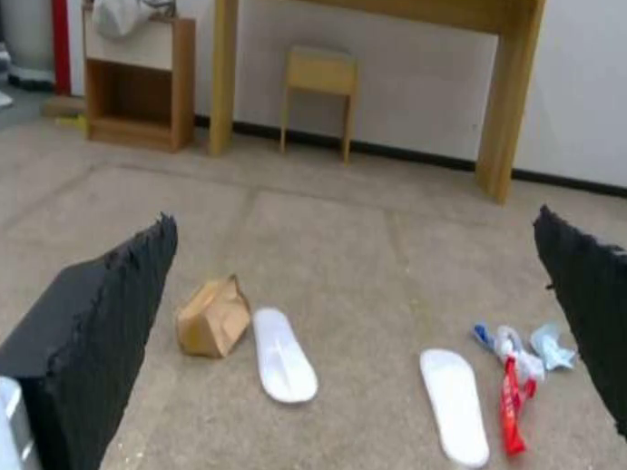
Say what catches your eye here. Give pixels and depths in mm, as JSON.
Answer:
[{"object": "bag", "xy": [212, 318], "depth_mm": 895}]

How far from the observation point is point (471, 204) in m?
1.923

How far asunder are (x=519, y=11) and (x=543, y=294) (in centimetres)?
106.6

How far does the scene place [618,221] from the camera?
2028 millimetres

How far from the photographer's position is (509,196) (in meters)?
2.103

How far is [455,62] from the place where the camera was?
228.9cm

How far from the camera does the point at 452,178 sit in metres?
2.234

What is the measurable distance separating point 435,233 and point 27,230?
1.283 m

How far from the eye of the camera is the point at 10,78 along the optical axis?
260.9cm

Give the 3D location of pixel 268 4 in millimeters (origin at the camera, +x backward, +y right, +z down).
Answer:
(-2277, -233, -894)

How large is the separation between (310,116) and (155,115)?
2.572 feet

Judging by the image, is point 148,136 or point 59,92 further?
point 59,92

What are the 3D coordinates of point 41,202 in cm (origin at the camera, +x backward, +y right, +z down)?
(-138.8, -84.7, -7.6)

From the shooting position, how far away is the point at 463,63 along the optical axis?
7.511 ft

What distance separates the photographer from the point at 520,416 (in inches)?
33.71

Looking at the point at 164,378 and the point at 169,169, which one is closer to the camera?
the point at 164,378

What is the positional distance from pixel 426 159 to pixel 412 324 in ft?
4.795

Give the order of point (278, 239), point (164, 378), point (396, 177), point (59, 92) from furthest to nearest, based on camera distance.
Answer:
point (59, 92) > point (396, 177) > point (278, 239) > point (164, 378)
